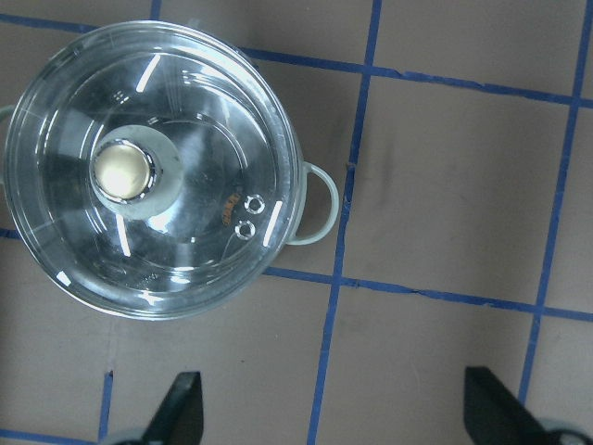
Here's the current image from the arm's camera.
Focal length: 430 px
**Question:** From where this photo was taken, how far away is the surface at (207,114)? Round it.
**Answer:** 43 centimeters

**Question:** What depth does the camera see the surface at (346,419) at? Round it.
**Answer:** 50 centimeters

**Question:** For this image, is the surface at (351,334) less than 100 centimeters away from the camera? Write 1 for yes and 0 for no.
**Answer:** 1

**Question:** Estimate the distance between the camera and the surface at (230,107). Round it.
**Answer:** 41 centimeters

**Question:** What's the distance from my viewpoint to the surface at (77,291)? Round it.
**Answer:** 35 centimeters

